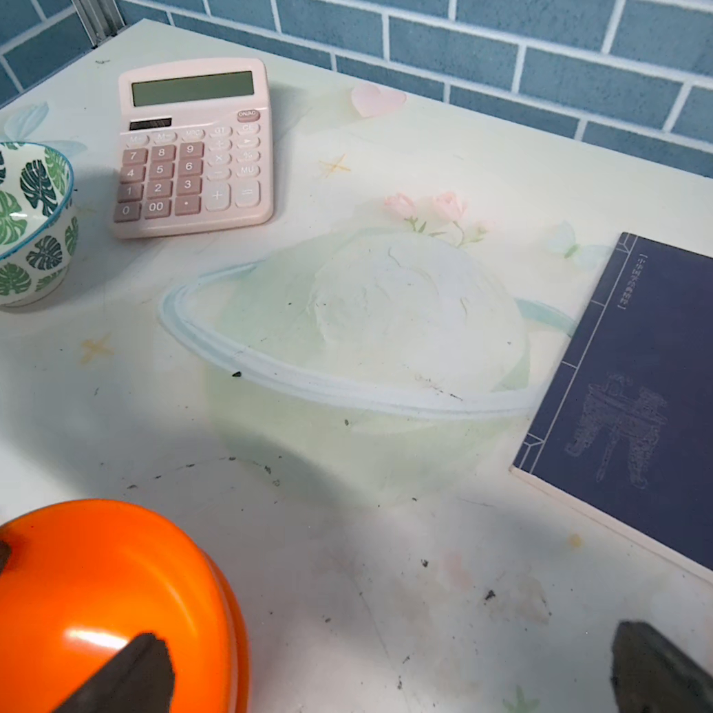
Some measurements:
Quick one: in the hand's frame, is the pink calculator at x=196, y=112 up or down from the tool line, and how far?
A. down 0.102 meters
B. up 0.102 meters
B. up 0.102 meters
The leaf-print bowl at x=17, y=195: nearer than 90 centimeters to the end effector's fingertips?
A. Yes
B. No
A. Yes
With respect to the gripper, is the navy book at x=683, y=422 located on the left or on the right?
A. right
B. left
A. right
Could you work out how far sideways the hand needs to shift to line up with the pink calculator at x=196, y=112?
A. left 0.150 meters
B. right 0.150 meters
A. left 0.150 meters
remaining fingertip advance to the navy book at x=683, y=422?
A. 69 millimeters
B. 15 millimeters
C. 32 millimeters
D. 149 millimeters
D. 149 millimeters
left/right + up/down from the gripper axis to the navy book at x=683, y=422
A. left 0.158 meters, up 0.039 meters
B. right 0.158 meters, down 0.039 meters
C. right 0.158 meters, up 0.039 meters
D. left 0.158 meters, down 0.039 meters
B. right 0.158 meters, down 0.039 meters
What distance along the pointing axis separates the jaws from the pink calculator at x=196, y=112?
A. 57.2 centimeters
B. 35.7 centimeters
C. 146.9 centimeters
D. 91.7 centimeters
B. 35.7 centimeters
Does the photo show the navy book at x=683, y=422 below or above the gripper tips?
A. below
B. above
B. above
